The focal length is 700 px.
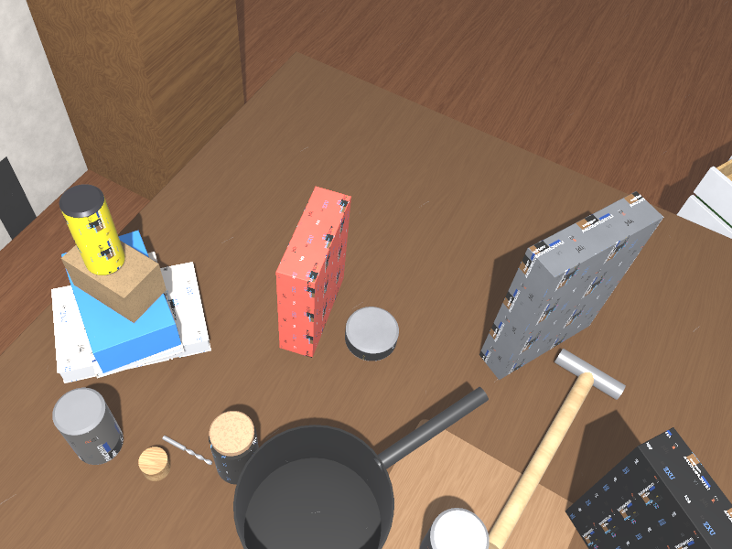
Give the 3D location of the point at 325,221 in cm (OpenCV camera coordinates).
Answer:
(-5.8, -7.4, 99.7)

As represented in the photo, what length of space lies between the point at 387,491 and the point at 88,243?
0.499 m

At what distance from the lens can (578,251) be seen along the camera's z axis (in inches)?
35.53

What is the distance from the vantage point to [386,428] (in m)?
1.061

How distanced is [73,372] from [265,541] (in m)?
0.380

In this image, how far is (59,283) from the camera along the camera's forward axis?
1972mm

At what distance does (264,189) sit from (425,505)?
0.633 metres

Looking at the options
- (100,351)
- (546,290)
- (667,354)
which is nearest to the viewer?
(546,290)

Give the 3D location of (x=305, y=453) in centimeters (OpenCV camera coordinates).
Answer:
(-8.7, 25.5, 100.2)

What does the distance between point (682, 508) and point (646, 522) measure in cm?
8.3

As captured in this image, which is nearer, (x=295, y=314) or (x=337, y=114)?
(x=295, y=314)

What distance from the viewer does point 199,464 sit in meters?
1.009

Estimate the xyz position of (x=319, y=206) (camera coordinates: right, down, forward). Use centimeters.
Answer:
(-6.6, -9.8, 101.2)

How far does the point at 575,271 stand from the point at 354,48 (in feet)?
6.384

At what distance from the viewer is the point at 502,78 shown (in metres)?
2.608

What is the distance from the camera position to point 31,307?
192.2 centimetres

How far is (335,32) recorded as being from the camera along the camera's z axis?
2.680 m

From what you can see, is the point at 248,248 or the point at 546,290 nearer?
the point at 546,290

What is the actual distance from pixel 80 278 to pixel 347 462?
1.503 ft

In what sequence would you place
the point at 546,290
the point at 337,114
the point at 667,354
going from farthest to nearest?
the point at 337,114 > the point at 667,354 > the point at 546,290

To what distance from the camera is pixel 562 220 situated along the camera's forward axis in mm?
1319

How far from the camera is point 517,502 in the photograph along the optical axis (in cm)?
98.6
